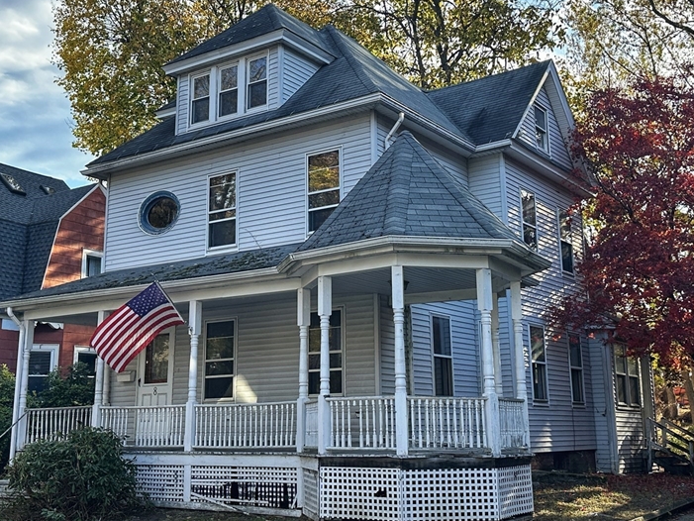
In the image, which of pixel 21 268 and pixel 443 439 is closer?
pixel 443 439

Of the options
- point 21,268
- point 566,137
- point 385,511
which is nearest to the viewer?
point 385,511

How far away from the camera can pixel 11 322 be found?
23434 millimetres

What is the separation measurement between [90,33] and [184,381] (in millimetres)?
16701

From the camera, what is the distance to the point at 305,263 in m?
12.7

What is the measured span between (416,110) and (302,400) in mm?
6578

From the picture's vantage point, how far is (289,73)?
17.7 m

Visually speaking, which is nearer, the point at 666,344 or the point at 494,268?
the point at 494,268

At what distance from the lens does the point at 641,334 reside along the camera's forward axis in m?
17.8

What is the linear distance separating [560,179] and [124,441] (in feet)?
37.7

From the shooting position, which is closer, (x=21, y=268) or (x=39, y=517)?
(x=39, y=517)

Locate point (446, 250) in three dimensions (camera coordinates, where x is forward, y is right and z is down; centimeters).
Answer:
(1181, 139, -15)

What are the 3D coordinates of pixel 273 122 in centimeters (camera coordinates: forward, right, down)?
(1638, -143, -269)

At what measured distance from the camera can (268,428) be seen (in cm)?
1421

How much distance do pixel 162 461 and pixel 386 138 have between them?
7.08m

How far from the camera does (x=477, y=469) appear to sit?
1127 centimetres

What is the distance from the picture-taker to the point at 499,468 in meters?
11.4

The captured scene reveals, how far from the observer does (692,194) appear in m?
18.0

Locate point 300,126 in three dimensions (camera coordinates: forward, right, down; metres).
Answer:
(16.38, -0.91, -2.61)

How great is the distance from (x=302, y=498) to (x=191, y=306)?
4.14 m

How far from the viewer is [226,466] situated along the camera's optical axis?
46.0ft

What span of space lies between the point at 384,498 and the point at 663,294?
8838mm

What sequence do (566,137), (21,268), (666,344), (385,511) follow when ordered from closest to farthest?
(385,511), (666,344), (566,137), (21,268)
